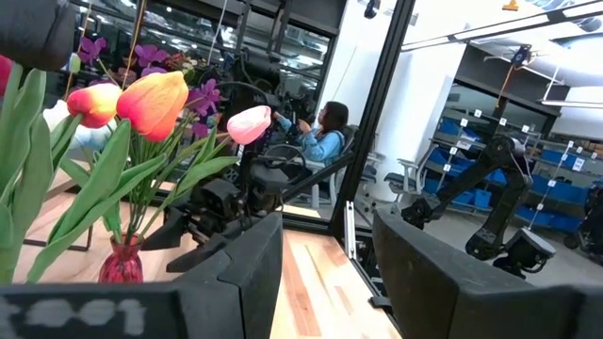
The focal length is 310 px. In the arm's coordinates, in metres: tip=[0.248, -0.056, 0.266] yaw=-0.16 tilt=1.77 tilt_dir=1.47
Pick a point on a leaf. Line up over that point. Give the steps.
Leaf: pixel (34, 182)
Spot straight below the gripper: below the image
Gap right in the image ~ -0.177 m
Gap up in the image ~ 0.084 m
Image right, in the arm's axes = (cos(yaw), sin(yaw)) = (cos(-0.16), sin(-0.16)) = (0.987, -0.159)
Image up, in the arm's axes = (-sin(yaw), cos(yaw)) = (0.159, 0.987)
Move = gap right * image right + gap up * image up = -0.177 * (0.987, -0.159) + 0.084 * (0.159, 0.987) = (-0.161, 0.111) m
New position = tip + move = (0.248, -0.056) + (-0.161, 0.111) = (0.087, 0.055) m
Length of the move = sqrt((-0.161)**2 + 0.111**2) = 0.196 m
Lined up already (within 0.02 m)? 0.196 >= 0.02, so no
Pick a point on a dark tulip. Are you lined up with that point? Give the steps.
Dark tulip: pixel (36, 20)
Spot straight below the gripper: below the image
Gap right in the image ~ -0.169 m
Gap up in the image ~ 0.061 m
Image right, in the arm's axes = (cos(yaw), sin(yaw)) = (cos(-0.16), sin(-0.16)) = (0.987, -0.159)
Image up, in the arm's axes = (-sin(yaw), cos(yaw)) = (0.159, 0.987)
Move = gap right * image right + gap up * image up = -0.169 * (0.987, -0.159) + 0.061 * (0.159, 0.987) = (-0.157, 0.087) m
New position = tip + move = (0.248, -0.056) + (-0.157, 0.087) = (0.091, 0.031) m
Length of the move = sqrt((-0.157)**2 + 0.087**2) = 0.179 m
Lined up (within 0.02 m)? 0.179 >= 0.02, so no
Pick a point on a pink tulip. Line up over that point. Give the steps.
Pink tulip: pixel (248, 125)
Spot straight below the gripper: below the image
Gap right in the image ~ -0.076 m
Gap up in the image ~ 0.214 m
Image right, in the arm's axes = (cos(yaw), sin(yaw)) = (cos(-0.16), sin(-0.16)) = (0.987, -0.159)
Image up, in the arm's axes = (-sin(yaw), cos(yaw)) = (0.159, 0.987)
Move = gap right * image right + gap up * image up = -0.076 * (0.987, -0.159) + 0.214 * (0.159, 0.987) = (-0.041, 0.223) m
New position = tip + move = (0.248, -0.056) + (-0.041, 0.223) = (0.207, 0.167) m
Length of the move = sqrt((-0.041)**2 + 0.223**2) = 0.227 m
Lined up already (within 0.02 m)? 0.227 >= 0.02, so no
